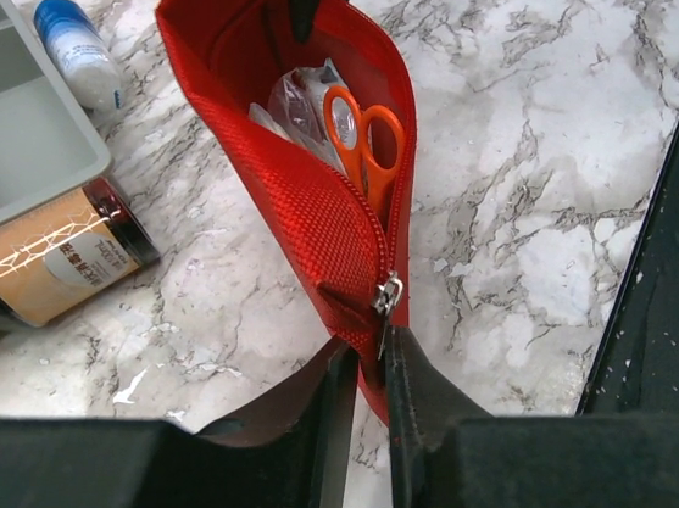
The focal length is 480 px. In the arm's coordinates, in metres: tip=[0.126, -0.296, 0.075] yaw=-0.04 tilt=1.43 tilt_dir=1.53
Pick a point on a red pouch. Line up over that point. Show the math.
Red pouch: at (228, 40)
Where the gripper would land: (371, 337)
Gap right in the image ≈ -0.053 m
Gap up in the image ≈ 0.104 m
Image right, in the arm's axes = (cos(yaw), sin(yaw)) = (cos(-0.04), sin(-0.04)) = (0.999, -0.040)
Image up, in the arm's axes = (-sin(yaw), cos(yaw)) = (0.040, 0.999)
Move = gap right × image right + gap up × image up = -0.053 × (0.999, -0.040) + 0.104 × (0.040, 0.999) = (-0.049, 0.106) m
New position = tip + move = (0.126, -0.296) + (-0.049, 0.106) = (0.077, -0.190) m
Distance to move = √((-0.049)² + 0.106²) = 0.117 m
Already lined up (within 0.02 m)? 0.117 ≥ 0.02, so no
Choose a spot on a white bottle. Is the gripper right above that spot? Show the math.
White bottle: at (74, 45)
Where the gripper would land: (371, 337)
Gap right in the image ≈ -0.174 m
Gap up in the image ≈ 0.195 m
Image right, in the arm's axes = (cos(yaw), sin(yaw)) = (cos(-0.04), sin(-0.04)) = (0.999, -0.040)
Image up, in the arm's axes = (-sin(yaw), cos(yaw)) = (0.040, 0.999)
Move = gap right × image right + gap up × image up = -0.174 × (0.999, -0.040) + 0.195 × (0.040, 0.999) = (-0.166, 0.202) m
New position = tip + move = (0.126, -0.296) + (-0.166, 0.202) = (-0.040, -0.094) m
Distance to move = √((-0.166)² + 0.202²) = 0.261 m
Lined up (within 0.02 m)? 0.261 ≥ 0.02, so no
